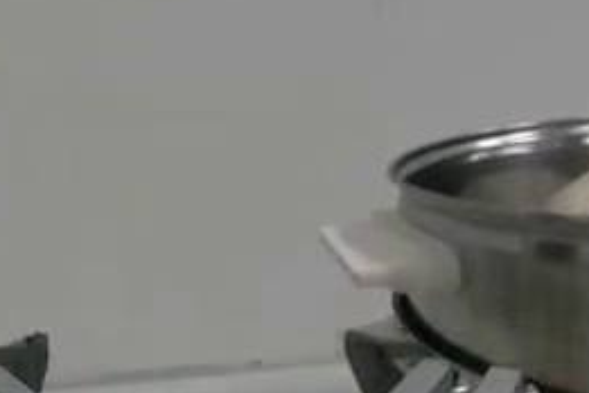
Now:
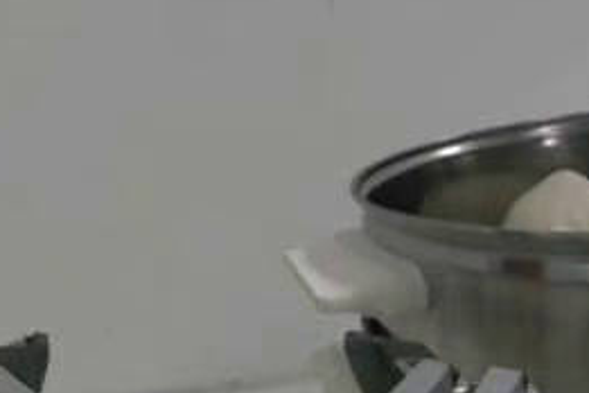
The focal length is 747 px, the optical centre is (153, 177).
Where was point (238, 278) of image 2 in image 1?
[268, 259]
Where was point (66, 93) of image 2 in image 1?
[111, 67]
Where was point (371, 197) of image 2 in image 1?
[408, 180]
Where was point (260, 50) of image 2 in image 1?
[305, 35]
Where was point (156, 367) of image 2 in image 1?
[183, 340]
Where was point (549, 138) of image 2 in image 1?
out of view
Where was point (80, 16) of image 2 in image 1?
out of view
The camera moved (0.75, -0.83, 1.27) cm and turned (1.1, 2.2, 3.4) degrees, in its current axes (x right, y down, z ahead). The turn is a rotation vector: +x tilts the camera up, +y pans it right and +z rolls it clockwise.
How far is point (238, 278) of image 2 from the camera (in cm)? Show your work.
Match in image 1: (268, 259)
Lens distortion: small
Corrected for the turn = (268, 259) rotated by (-1.1, -2.2, -3.4) degrees = (244, 267)
Shift in y = 267 - 278 = -11 px
Pixels from centre = 267 - 177 = 90 px
Depth = (focal length × move down - pixels from centre × move ahead) / shift = (747 × (-0.83) - 90 × 1.27) / (-11) = (-620.01 - 114.3) / (-11) = -734.31 / (-11) = 66.8 cm
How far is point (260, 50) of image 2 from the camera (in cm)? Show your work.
Match in image 1: (305, 35)
Lens distortion: small
Corrected for the turn = (305, 35) rotated by (-1.1, -2.2, -3.4) degrees = (267, 43)
Shift in x = 267 - 260 = 7 px, too small to triangulate
Depth by eye ≈ 63.4 cm
